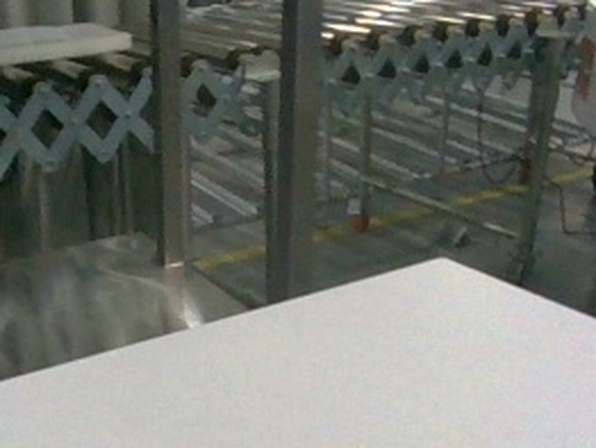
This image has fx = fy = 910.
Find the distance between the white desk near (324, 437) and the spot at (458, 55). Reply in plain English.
Just about 1.80 m.
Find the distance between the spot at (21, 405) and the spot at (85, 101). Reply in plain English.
Just about 1.14 m.
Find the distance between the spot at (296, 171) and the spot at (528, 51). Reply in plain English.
Just about 1.41 m.
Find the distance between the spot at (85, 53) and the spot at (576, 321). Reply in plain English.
Just about 1.31 m.
